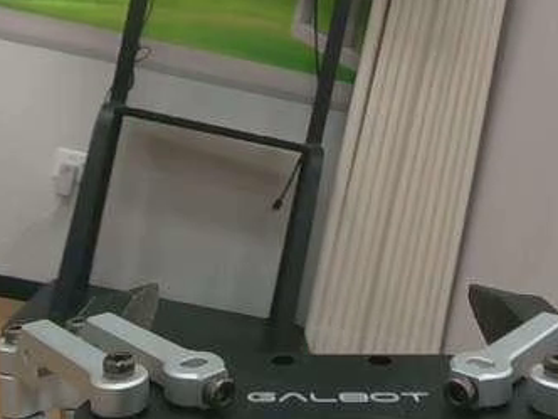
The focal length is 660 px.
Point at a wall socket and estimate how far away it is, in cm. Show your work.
Position in the image: (68, 162)
Edge pixels: (60, 195), (72, 150)
Size in pixels = √((72 - 60)² + (195 - 150)²) = 47 px
Real size ≈ 12.6 cm
Distance from the camera = focal length · real size / size in pixels = 660 · 12.6 / 47 = 176.9 cm
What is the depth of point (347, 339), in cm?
173.8
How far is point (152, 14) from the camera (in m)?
1.785
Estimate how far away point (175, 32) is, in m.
1.794
